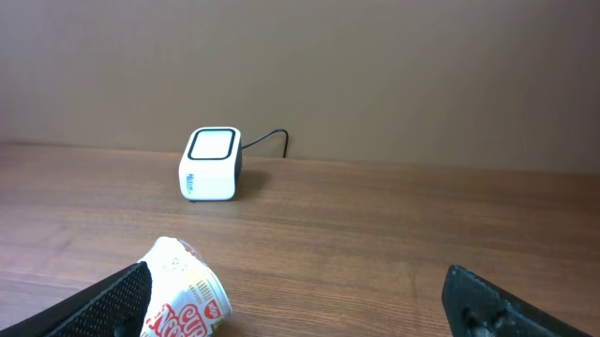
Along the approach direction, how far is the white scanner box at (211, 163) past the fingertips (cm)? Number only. 36.7
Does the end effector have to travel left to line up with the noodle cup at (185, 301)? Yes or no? Yes
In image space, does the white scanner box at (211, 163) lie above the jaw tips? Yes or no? Yes
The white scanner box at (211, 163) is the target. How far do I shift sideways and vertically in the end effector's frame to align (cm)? 13.8 to the left, 12.2 down
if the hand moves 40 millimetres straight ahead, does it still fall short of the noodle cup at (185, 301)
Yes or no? Yes
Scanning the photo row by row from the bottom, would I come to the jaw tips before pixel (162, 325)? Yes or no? No
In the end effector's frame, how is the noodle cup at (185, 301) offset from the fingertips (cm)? 8.4 to the left, 11.3 down, 9.0 forward
